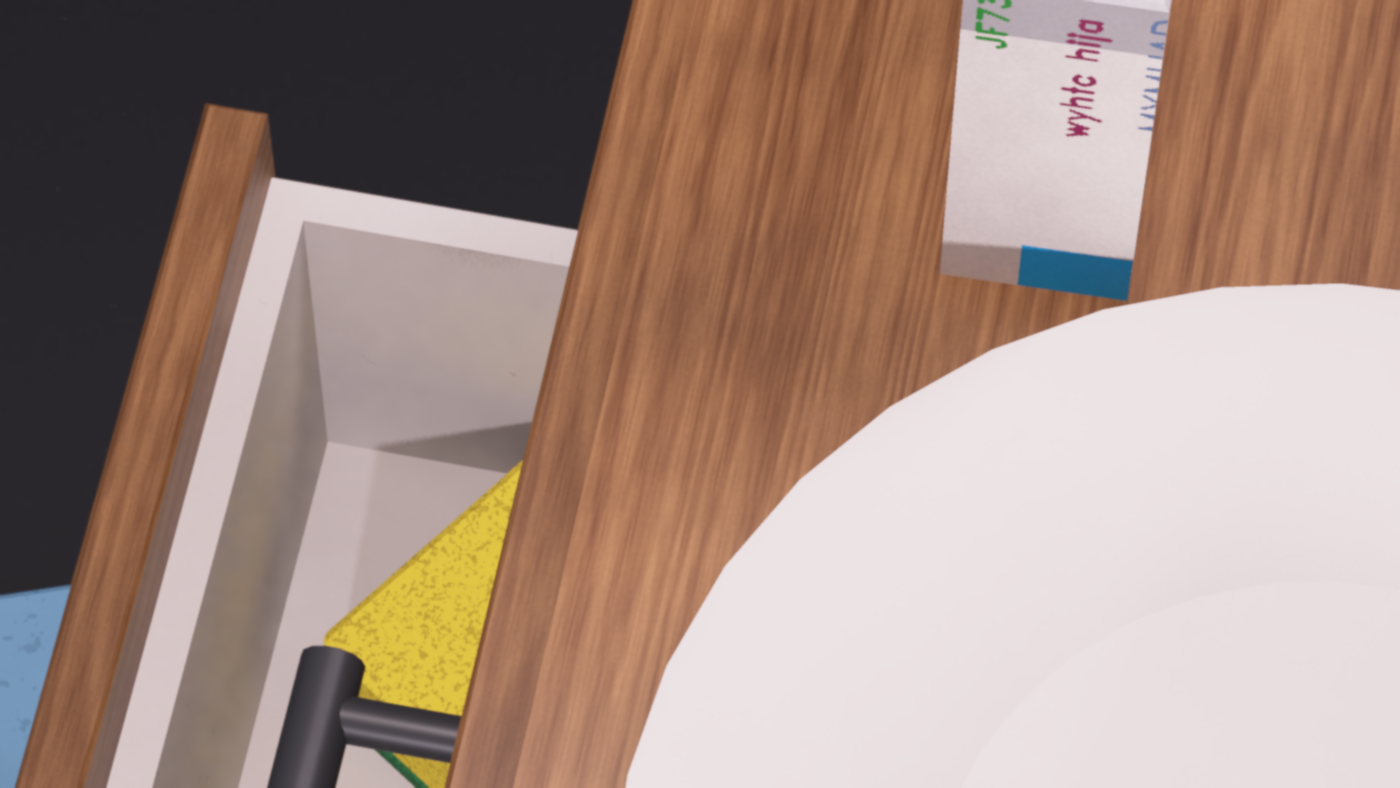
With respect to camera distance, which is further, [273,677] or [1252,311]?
[273,677]

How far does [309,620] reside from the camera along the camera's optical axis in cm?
114.3

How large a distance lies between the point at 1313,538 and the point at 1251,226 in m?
0.059

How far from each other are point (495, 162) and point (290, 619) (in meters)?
0.623

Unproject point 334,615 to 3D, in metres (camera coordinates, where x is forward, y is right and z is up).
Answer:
(1.143, -0.073, -0.044)

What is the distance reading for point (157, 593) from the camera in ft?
3.425

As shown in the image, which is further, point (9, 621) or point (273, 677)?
point (9, 621)

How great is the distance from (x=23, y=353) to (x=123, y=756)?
2.589ft

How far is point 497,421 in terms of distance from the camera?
1140 mm

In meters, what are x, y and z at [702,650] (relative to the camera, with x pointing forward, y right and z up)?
(0.844, 0.000, -0.038)

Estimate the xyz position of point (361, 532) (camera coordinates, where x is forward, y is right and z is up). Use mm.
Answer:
(1152, -68, -28)

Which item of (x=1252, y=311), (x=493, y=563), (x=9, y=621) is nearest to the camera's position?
(x=1252, y=311)

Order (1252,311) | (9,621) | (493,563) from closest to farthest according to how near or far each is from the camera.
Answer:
(1252,311)
(493,563)
(9,621)

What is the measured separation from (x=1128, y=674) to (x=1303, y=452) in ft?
0.145

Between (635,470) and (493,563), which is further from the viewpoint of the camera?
(493,563)

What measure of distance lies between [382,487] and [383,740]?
23.3 centimetres

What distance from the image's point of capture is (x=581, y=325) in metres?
0.903

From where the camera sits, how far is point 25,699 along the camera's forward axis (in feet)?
4.236

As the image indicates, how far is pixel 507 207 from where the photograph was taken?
178.0 centimetres

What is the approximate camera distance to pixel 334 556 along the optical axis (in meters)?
1.150

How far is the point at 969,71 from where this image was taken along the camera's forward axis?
0.838m

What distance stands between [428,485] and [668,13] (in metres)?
0.246

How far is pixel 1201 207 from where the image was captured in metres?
0.898
